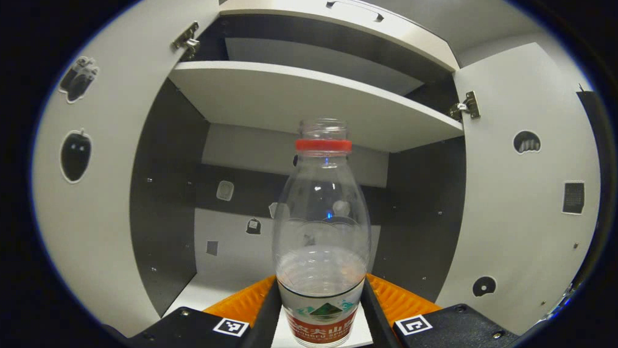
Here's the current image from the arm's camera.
Question: nearer the camera? the bottle at x=323, y=245 or the surface at x=282, y=150
A) the surface at x=282, y=150 B) the bottle at x=323, y=245
Answer: B

Question: nearer the camera? the surface at x=391, y=175 or the surface at x=436, y=103
A) the surface at x=436, y=103 B) the surface at x=391, y=175
Answer: A

Question: nearer the camera? the surface at x=196, y=159 or the surface at x=307, y=91
A) the surface at x=196, y=159 B) the surface at x=307, y=91
Answer: B

Question: nearer the camera? the surface at x=389, y=175 or the surface at x=407, y=75
A) the surface at x=407, y=75 B) the surface at x=389, y=175
Answer: A

Question: For the log: distance between the bottle at x=323, y=245 and the surface at x=436, y=103?
A) 41 cm B) 28 cm
Answer: A

